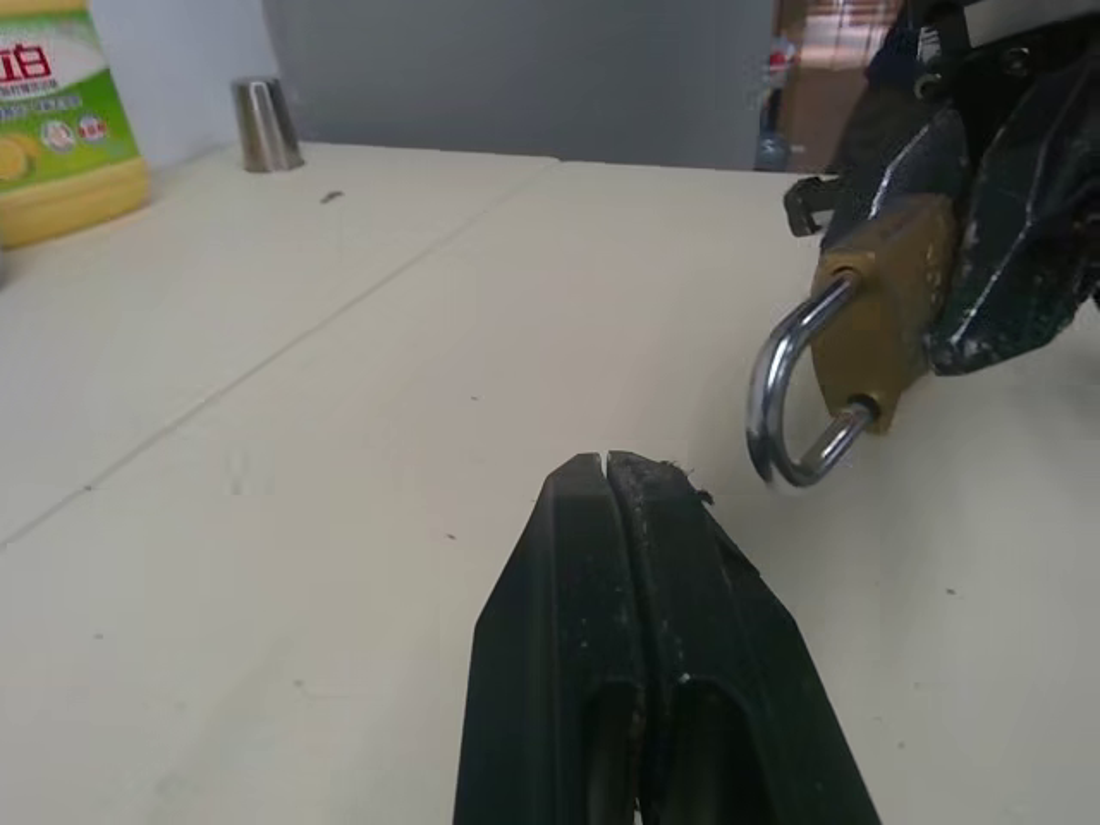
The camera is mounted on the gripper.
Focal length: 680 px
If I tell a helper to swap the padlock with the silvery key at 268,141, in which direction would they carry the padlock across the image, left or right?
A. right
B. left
B
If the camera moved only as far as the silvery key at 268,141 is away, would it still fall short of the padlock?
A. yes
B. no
B
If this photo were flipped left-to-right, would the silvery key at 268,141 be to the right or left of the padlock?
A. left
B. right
B
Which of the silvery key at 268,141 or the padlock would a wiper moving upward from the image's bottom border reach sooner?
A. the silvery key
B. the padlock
B
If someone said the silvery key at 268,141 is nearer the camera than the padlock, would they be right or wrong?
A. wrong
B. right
A
